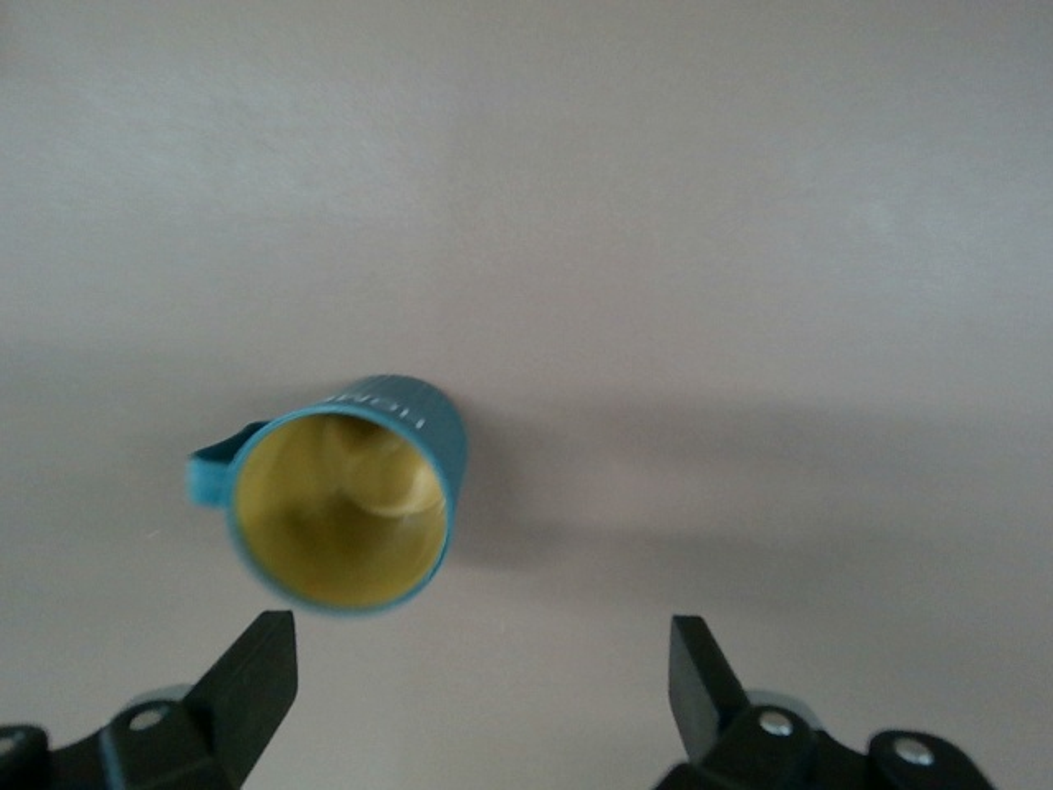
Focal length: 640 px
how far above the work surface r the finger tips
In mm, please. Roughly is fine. 163 millimetres
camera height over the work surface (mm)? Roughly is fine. 312 millimetres
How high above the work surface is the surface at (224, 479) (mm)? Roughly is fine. 75 millimetres
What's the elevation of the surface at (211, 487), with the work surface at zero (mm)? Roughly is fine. 74 millimetres
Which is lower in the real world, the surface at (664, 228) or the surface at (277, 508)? the surface at (664, 228)
